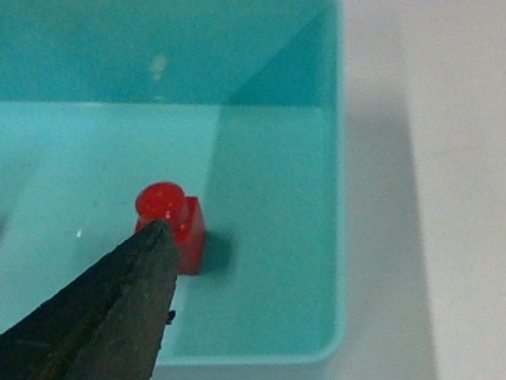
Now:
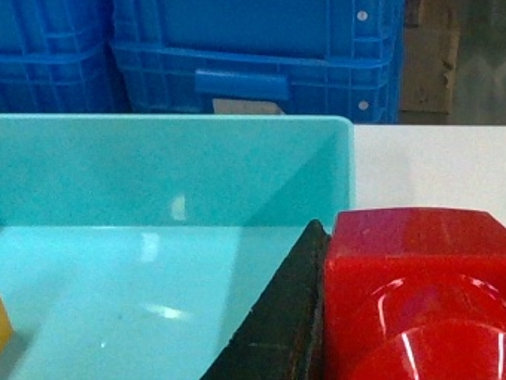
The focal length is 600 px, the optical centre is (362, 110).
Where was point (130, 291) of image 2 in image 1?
[105, 175]
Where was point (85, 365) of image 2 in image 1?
[62, 255]
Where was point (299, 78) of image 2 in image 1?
out of view
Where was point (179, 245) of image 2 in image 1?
[155, 124]
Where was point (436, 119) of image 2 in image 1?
out of view
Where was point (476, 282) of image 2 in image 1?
moved
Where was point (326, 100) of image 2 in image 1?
out of view
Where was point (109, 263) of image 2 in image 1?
[81, 143]
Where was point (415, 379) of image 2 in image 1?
moved
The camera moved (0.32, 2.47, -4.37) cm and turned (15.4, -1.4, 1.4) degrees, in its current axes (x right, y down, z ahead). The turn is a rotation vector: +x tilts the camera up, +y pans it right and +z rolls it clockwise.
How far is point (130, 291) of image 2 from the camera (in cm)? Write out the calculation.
Same point in image 1: (105, 175)
Lens distortion: small
Without the rotation = (105, 175) rotated by (-15.4, 1.4, -1.4) degrees = (109, 352)
Parallax in y = 352 - 291 = 61 px
Pixels from centre = 352 - 110 = 242 px
Depth = (focal length * move down - pixels from centre * move ahead) / parallax = (600 * 2.47 - 242 * (-4.37)) / 61 = (1482 - (-1057.54)) / 61 = 2539.54 / 61 = 41.6 cm
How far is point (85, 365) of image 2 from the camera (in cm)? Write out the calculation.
Same point in image 1: (62, 255)
Lens distortion: small
Without the rotation = (62, 255) rotated by (-15.4, 1.4, -1.4) degrees = (54, 447)
Parallax in y = 447 - 365 = 82 px
Pixels from centre = 447 - 110 = 337 px
Depth = (focal length * move down - pixels from centre * move ahead) / parallax = (600 * 2.47 - 337 * (-4.37)) / 82 = (1482 - (-1472.69)) / 82 = 2954.69 / 82 = 36.0 cm
